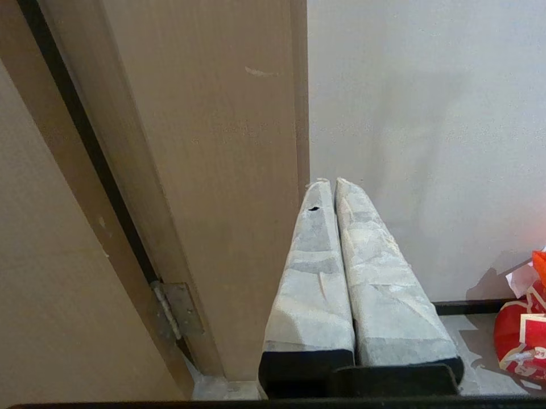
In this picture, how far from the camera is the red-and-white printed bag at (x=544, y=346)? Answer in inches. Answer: Roughly 25.5 in.
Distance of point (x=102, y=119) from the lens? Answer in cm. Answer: Roughly 43.8 cm.
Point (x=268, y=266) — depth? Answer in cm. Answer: Roughly 57.4 cm.
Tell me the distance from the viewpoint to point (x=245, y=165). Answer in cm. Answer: Roughly 45.9 cm.
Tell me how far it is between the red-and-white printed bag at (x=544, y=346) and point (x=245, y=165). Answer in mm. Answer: Roughly 654 mm.
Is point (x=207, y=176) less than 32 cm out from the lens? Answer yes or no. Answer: No.
